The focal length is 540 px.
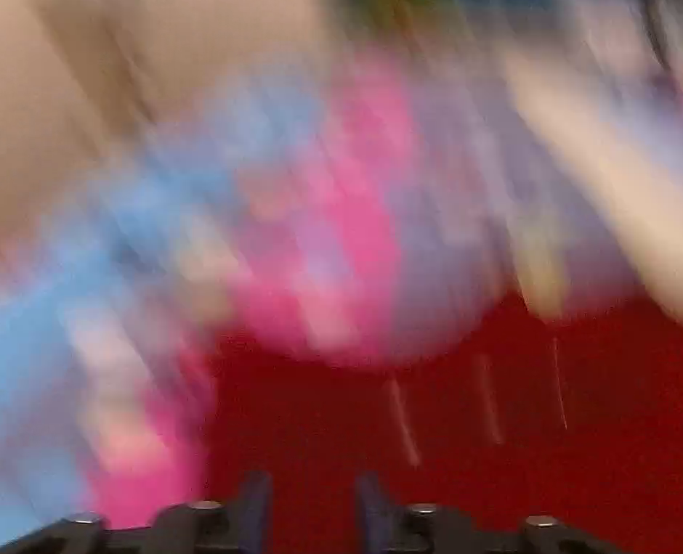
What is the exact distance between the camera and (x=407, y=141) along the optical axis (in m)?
0.719

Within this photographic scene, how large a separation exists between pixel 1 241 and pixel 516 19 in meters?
2.187

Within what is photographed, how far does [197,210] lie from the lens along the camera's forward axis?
0.537m

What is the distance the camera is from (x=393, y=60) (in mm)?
1728

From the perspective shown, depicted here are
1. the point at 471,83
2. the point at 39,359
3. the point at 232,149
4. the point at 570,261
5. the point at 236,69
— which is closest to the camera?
the point at 39,359

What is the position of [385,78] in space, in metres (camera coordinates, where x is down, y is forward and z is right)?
(-0.470, 1.211, 0.105)

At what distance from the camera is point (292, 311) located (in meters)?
0.357

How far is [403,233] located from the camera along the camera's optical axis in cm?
45.5

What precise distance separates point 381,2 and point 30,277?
69.16 inches

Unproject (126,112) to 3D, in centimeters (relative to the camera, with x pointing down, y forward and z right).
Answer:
(-61.5, 178.4, -75.9)

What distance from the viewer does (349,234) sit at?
45.9 cm

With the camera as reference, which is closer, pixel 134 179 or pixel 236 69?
pixel 134 179

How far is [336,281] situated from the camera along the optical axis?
38.9 centimetres

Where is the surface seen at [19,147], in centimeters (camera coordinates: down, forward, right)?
(-43.7, 144.1, -98.9)

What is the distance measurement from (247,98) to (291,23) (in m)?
0.801

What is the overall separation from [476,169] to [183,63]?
60.16 inches

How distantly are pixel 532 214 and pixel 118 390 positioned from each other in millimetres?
385

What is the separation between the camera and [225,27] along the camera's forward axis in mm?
1733

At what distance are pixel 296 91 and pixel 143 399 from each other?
0.956 meters

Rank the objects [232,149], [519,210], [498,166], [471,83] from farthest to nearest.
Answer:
[471,83] > [232,149] > [498,166] > [519,210]

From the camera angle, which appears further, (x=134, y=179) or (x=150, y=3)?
(x=150, y=3)

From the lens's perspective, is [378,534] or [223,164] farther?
[223,164]

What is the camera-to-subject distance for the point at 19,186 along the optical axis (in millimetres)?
1453
